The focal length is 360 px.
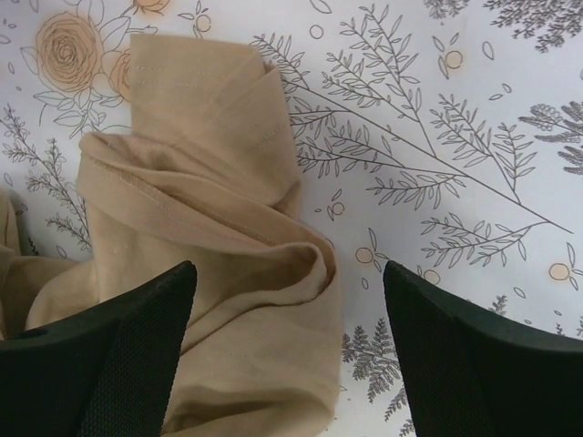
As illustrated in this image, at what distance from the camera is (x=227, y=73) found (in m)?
0.17

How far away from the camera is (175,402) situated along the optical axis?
0.593ft

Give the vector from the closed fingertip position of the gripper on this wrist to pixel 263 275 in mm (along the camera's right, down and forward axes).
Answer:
(-12, 5, 15)

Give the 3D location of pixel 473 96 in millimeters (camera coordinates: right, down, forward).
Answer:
(80, -56, 156)

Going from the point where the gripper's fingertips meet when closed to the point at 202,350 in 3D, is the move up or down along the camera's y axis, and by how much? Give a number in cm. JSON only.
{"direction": "down", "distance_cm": 4.3}

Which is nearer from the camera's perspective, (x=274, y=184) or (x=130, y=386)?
(x=130, y=386)

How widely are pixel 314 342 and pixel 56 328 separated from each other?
130 mm

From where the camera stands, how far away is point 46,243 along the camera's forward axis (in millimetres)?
208

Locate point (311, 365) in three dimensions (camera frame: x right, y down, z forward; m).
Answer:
(0.010, 0.075, 0.187)

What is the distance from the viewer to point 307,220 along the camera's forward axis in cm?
17.8

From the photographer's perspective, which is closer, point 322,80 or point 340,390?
point 322,80

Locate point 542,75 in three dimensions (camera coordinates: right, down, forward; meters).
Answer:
(0.106, -0.063, 0.150)

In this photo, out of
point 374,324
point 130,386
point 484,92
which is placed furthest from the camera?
point 374,324

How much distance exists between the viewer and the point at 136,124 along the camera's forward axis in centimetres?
18.4

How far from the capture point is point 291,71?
0.17 metres

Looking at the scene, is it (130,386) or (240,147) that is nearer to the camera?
(130,386)

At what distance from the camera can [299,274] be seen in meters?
0.16

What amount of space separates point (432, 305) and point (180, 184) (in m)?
0.11

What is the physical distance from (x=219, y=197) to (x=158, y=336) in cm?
7.2

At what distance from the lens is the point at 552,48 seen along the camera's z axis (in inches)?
5.82

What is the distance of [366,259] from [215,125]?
99mm

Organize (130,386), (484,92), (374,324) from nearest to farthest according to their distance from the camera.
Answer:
1. (130,386)
2. (484,92)
3. (374,324)

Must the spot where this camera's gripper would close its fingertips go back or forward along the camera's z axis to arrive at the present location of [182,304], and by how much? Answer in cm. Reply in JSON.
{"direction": "back", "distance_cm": 2.2}

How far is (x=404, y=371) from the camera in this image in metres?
0.12

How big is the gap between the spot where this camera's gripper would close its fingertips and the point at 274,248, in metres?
0.01

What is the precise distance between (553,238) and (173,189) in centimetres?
17.1

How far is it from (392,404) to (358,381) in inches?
0.83
